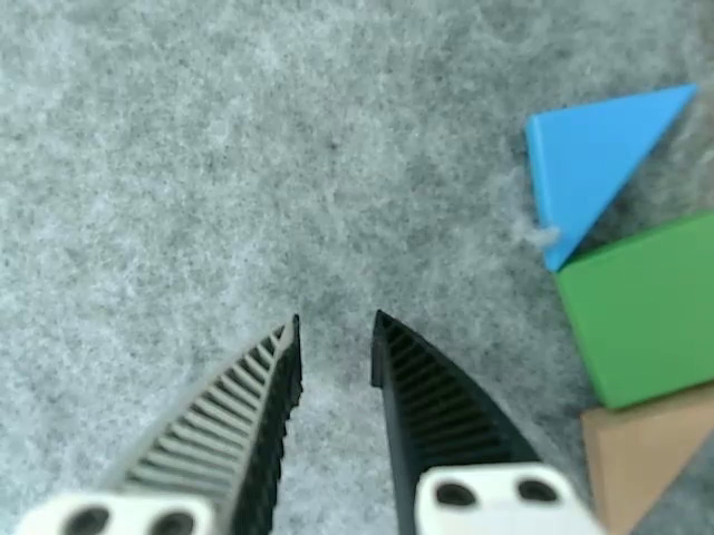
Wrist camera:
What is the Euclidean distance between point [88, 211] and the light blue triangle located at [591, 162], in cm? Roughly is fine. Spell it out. twelve centimetres
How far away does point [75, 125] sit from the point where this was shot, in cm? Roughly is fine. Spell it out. twelve centimetres
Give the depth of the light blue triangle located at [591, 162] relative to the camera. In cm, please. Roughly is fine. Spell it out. eleven centimetres
